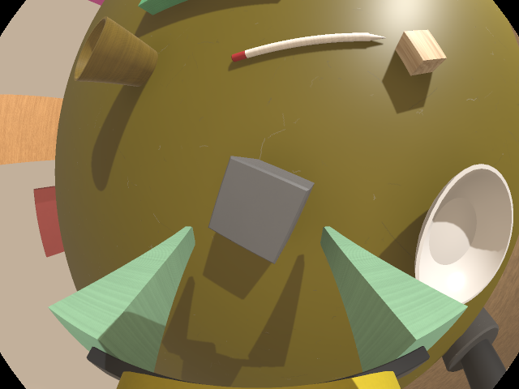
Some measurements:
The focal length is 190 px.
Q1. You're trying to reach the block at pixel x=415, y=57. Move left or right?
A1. Right, judging by the image.

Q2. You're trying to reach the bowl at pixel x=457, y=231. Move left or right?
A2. Right, judging by the image.

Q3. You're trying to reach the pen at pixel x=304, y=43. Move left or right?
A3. Right, judging by the image.

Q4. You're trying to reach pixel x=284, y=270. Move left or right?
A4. Right, judging by the image.

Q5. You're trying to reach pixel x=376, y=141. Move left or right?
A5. Right, judging by the image.

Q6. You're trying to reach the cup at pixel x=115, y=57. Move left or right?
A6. Left, judging by the image.

